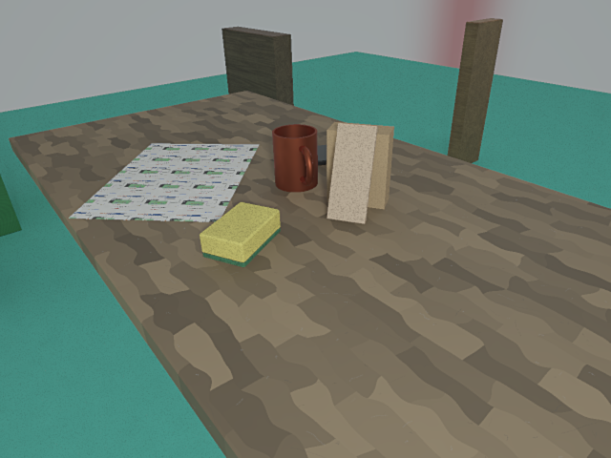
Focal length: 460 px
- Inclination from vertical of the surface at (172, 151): 90°
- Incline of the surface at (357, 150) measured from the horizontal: 66°
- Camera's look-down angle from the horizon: 30°
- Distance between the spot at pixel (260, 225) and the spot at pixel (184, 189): 21.9 cm
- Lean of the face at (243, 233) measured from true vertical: 89°
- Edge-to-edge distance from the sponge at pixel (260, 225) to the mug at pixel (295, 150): 8.9 cm
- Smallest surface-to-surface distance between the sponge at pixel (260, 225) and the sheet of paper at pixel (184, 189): 3.0 cm
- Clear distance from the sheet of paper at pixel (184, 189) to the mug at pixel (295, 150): 5.7 cm
